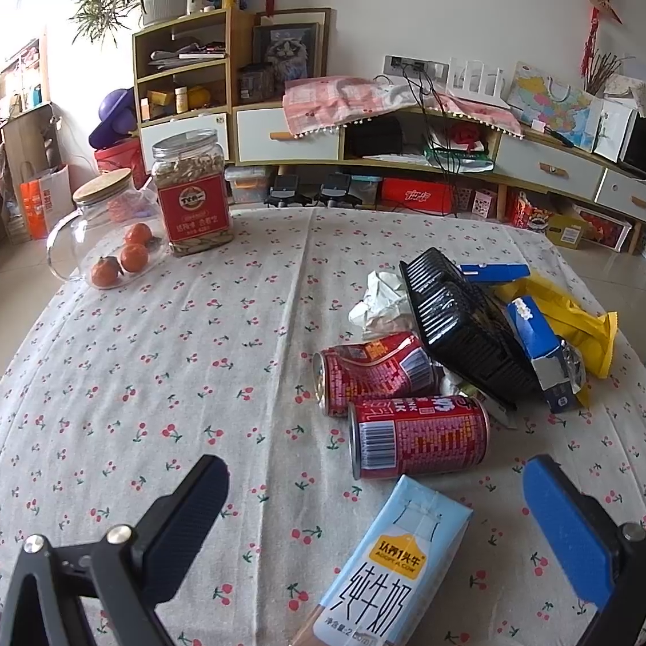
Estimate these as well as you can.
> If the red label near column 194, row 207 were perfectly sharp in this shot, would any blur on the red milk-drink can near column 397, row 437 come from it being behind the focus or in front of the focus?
in front of the focus
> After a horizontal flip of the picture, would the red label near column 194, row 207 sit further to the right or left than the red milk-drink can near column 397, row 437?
right
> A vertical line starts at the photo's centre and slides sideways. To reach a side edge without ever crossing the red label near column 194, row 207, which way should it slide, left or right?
right
